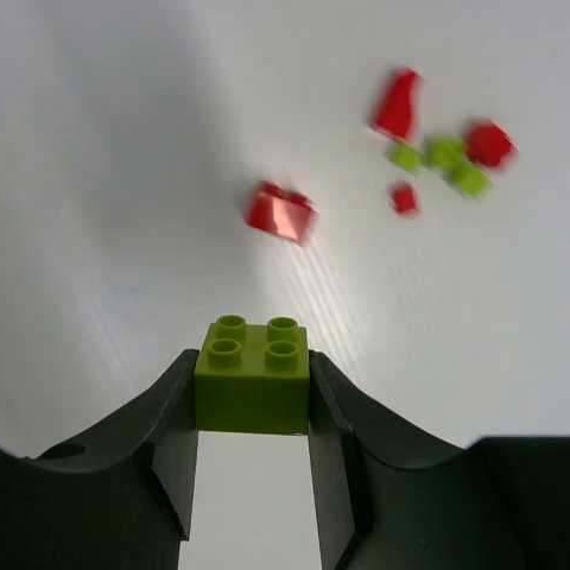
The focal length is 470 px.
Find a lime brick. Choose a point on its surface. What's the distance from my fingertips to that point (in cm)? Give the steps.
Where the fingertips would meet: pixel (252, 358), depth ≈ 14.9 cm
Lime brick: pixel (251, 368), depth ≈ 12.7 cm
Forward = object depth − fingertip depth = 12.7 − 14.9 = -2.2 cm
Right of the fingertips ≈ 0.0 cm
Down from the fingertips ≈ 0.0 cm
Straight-line distance = √(forward² + right² + down²) = √((-2.2)² + 0.0² + 0.0²) = 2.2 cm
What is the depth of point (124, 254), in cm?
26.4
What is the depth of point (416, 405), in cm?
30.2
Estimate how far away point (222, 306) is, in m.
0.276
